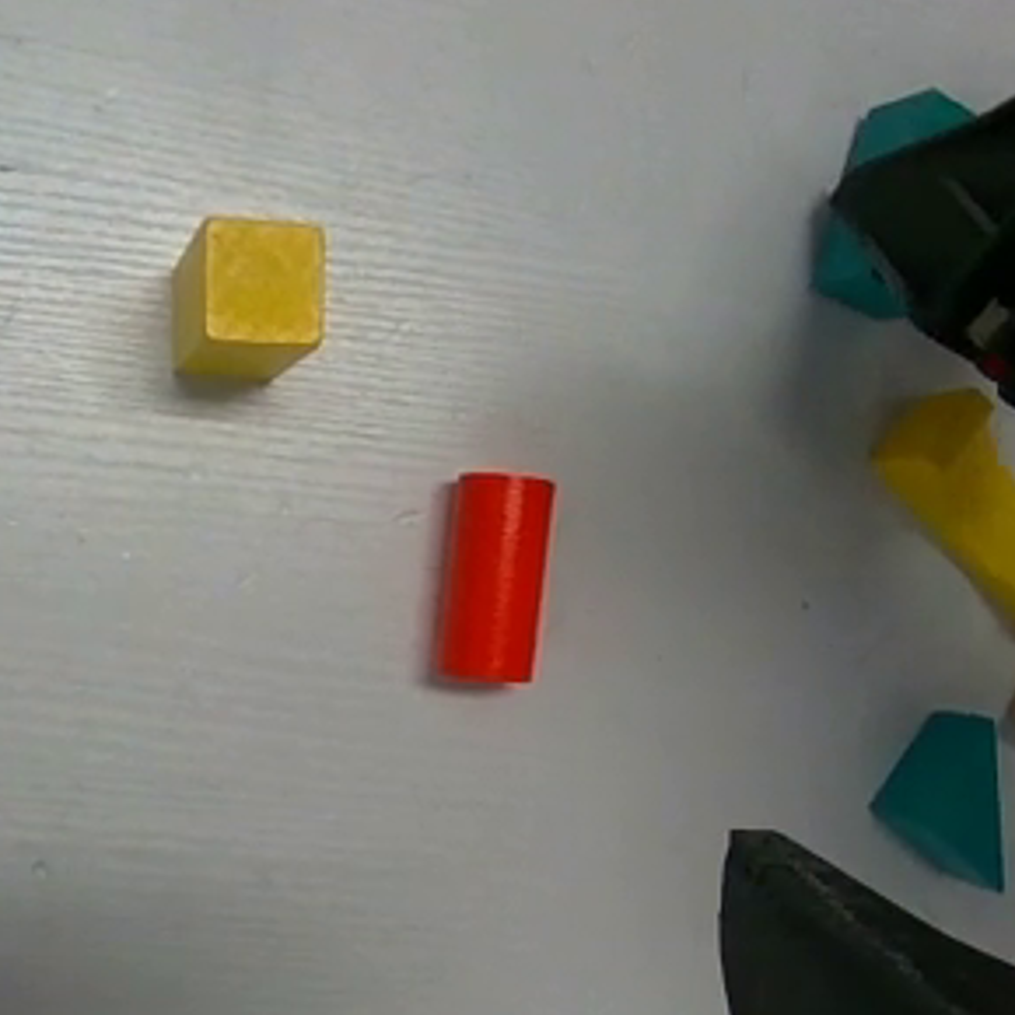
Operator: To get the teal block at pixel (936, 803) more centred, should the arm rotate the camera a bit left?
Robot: no
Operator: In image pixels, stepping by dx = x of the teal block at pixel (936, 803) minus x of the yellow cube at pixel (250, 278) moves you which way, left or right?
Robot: right
